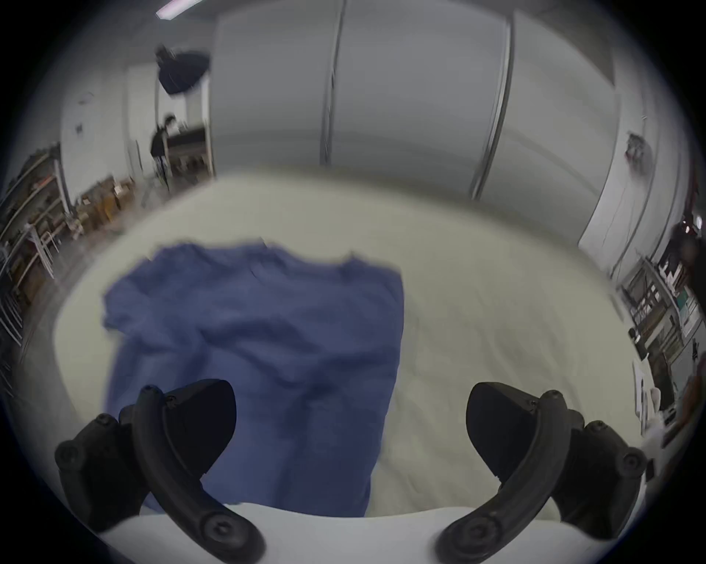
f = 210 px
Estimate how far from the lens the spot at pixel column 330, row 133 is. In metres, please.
1.091 m
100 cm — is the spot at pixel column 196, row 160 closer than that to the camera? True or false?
False
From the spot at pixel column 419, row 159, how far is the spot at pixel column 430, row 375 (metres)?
1.291 m
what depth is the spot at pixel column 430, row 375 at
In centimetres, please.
23.0 cm
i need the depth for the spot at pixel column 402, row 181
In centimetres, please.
82.2 cm
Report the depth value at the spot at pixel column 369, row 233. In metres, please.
0.446 m
